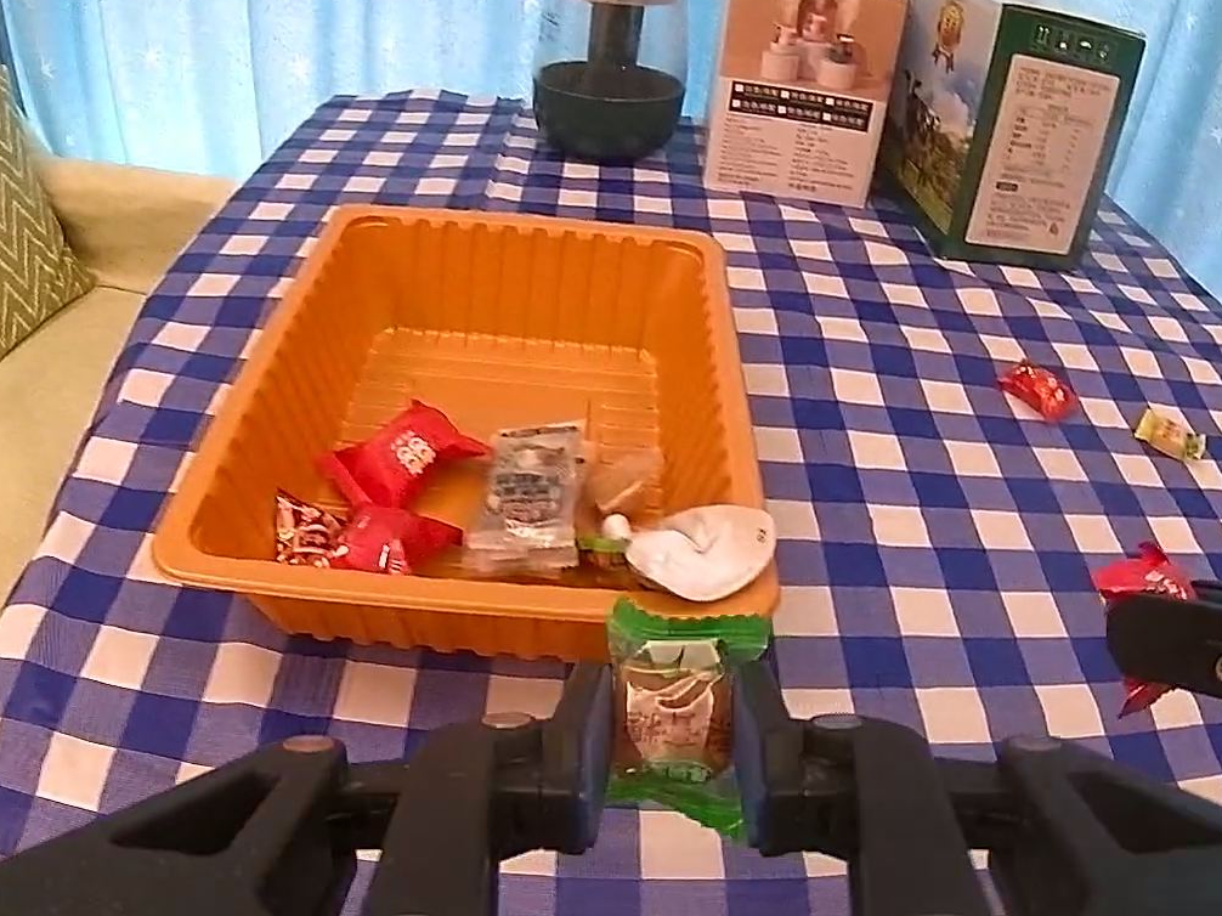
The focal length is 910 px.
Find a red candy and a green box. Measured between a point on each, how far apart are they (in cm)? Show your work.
Red candy: at (380, 473), depth ~ 38.3 cm
Green box: at (1014, 89), depth ~ 57.1 cm
Gap across the image ~ 45.4 cm
Depth gap = 57.1 - 38.3 = 18.8 cm
Straight-line distance = sqrt(gap across the image**2 + depth gap**2) = sqrt(45.4**2 + 18.8**2) = 49.1 cm
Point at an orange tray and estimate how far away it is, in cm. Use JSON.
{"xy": [502, 318], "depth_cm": 49.8}
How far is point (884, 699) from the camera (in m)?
0.349
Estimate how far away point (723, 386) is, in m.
0.391
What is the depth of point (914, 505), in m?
0.443
